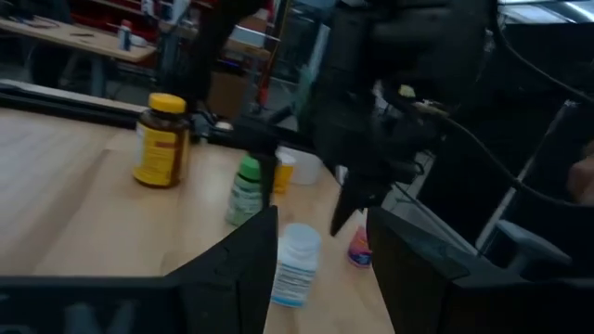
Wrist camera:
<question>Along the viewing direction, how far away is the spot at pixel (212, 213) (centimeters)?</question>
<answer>Looks like 45.3 cm.</answer>
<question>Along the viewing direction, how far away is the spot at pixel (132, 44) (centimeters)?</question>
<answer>Looks like 208.2 cm.</answer>
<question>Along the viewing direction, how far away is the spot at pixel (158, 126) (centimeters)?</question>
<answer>Looks like 42.5 cm.</answer>
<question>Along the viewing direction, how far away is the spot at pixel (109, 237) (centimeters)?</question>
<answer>Looks like 34.7 cm.</answer>
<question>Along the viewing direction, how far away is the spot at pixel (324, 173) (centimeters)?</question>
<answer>Looks like 75.1 cm.</answer>
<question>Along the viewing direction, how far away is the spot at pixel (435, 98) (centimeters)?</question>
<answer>Looks like 21.3 cm.</answer>
